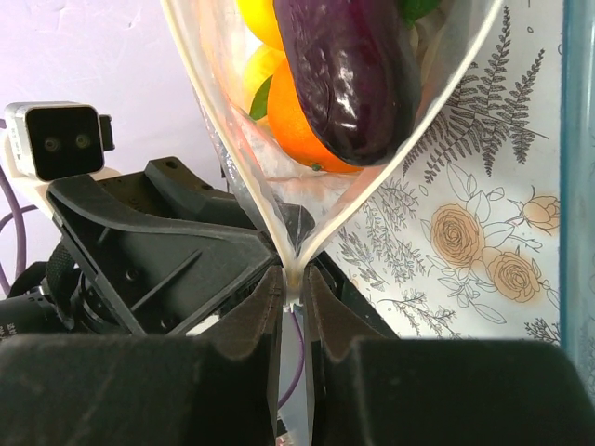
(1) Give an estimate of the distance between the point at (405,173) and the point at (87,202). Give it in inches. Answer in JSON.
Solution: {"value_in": 7.6}
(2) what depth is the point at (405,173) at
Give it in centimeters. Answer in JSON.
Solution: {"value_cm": 24.9}
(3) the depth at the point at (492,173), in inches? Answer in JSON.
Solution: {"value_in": 7.4}
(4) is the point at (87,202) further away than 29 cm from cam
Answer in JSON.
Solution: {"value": false}
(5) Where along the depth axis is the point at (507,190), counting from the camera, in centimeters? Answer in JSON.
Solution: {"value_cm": 18.4}
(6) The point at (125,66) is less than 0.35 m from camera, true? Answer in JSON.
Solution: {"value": false}
